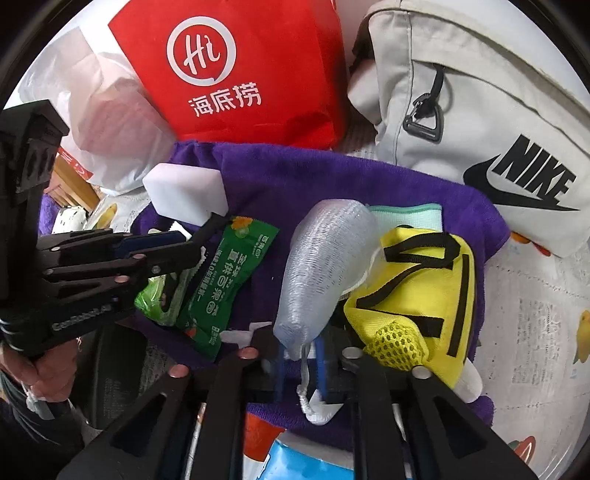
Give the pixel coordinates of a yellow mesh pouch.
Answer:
(416, 295)

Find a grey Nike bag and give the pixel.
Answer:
(479, 103)

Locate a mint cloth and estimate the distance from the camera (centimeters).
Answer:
[405, 216], 16.9 centimeters

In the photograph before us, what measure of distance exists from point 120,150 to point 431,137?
0.375 metres

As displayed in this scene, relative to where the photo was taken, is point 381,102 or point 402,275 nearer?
point 402,275

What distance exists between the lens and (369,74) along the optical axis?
16.1cm

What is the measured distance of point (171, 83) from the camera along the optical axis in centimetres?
17.7

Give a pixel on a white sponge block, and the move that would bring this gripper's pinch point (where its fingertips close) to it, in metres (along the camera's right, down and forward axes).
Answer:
(184, 191), offset (-0.100, -0.088, 0.044)

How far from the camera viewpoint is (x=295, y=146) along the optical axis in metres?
0.233

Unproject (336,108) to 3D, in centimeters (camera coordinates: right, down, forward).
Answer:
(3.8, -14.7, 19.8)

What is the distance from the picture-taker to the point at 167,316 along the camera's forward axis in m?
0.166

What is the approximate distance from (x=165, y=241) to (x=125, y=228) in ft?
0.679

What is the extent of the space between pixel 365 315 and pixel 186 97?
0.283 metres

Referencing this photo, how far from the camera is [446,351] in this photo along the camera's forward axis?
0.080m

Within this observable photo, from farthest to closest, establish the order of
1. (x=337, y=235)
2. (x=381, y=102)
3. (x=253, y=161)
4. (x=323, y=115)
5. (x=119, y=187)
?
(x=119, y=187) > (x=253, y=161) > (x=323, y=115) > (x=381, y=102) > (x=337, y=235)

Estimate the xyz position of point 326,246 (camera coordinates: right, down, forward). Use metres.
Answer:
(0.011, -0.002, 0.090)

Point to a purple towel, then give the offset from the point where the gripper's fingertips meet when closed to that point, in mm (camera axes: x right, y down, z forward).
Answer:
(295, 174), offset (-5, -113, 88)

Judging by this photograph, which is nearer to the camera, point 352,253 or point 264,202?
point 352,253

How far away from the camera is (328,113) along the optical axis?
195 mm

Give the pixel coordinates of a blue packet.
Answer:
[295, 458]

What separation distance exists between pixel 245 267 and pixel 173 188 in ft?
0.320

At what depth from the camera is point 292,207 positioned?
213 millimetres

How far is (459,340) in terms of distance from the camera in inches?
3.19
